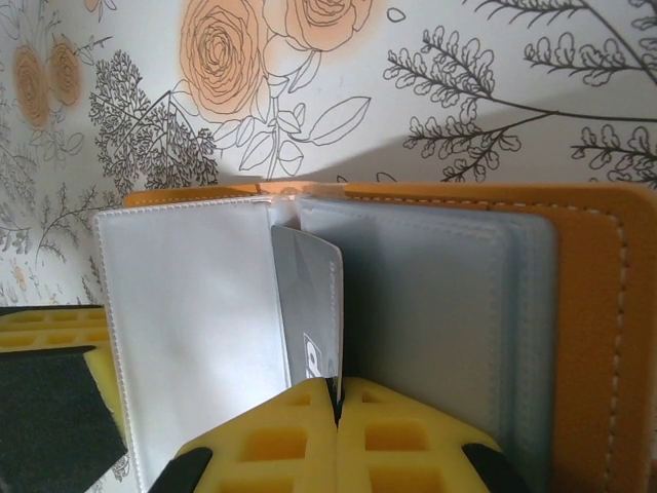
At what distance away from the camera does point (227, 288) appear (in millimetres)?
118

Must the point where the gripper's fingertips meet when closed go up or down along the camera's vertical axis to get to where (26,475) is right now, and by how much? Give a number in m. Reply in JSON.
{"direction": "down", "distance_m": 0.027}

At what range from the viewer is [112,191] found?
178 millimetres

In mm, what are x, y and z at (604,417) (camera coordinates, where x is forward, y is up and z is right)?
(60, -26, 42)

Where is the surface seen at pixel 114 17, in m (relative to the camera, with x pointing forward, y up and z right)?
(0.150, 0.086, -0.082)

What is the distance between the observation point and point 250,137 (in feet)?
0.400

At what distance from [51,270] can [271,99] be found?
0.676 ft

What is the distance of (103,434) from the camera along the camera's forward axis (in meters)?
0.119

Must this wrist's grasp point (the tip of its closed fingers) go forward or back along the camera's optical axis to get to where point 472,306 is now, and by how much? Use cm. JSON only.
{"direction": "back", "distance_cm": 2.3}

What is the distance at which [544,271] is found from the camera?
6.2 centimetres

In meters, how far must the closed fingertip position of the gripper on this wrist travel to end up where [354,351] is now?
0.012

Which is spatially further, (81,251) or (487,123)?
(81,251)

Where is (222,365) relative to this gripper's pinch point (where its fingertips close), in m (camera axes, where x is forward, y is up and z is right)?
(0.029, -0.001, -0.035)

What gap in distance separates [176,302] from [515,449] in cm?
8.9

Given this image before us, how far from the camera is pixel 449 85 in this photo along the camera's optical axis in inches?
3.36

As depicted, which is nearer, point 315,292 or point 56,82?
point 315,292

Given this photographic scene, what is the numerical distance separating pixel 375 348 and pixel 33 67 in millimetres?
220

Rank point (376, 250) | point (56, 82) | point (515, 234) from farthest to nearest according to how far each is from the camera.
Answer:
1. point (56, 82)
2. point (376, 250)
3. point (515, 234)

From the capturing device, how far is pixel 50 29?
0.179 meters

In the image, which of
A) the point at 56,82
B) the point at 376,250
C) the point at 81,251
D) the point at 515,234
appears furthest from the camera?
the point at 81,251

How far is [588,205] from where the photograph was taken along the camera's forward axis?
0.060m

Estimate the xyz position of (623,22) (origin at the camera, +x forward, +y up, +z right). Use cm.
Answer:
(6.7, 3.8, 4.9)

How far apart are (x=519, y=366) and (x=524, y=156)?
41mm

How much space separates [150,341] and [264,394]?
0.039 meters

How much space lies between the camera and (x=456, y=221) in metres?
0.072

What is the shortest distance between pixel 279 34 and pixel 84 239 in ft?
0.521
